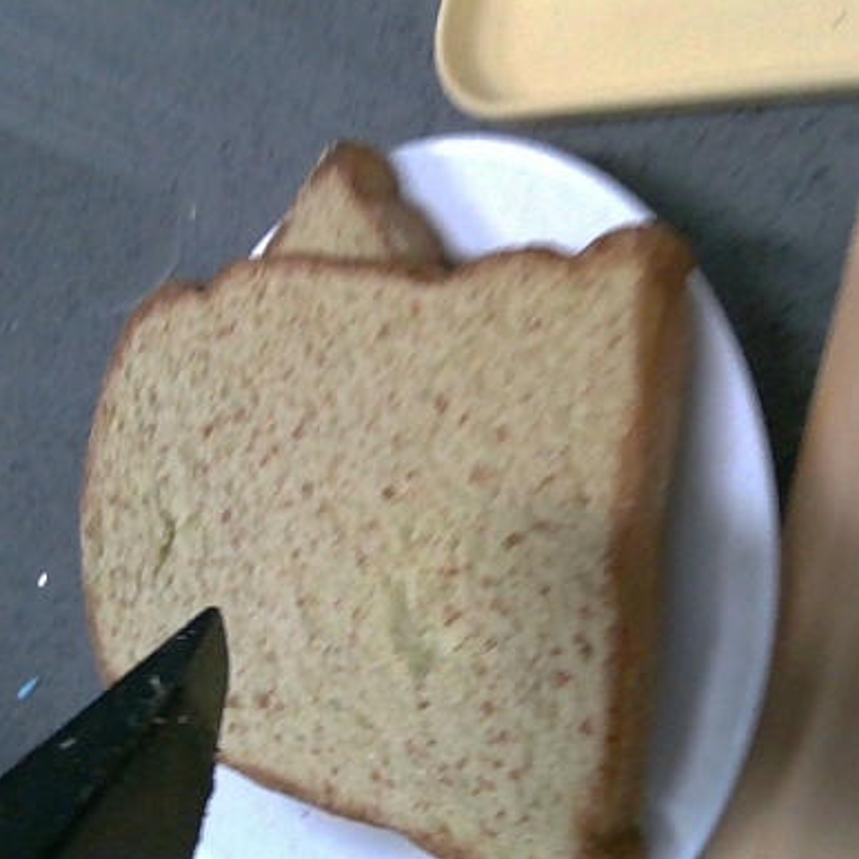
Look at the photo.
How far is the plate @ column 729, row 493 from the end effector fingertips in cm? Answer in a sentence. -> The gap from the gripper tips to the plate @ column 729, row 493 is around 6.2 cm.
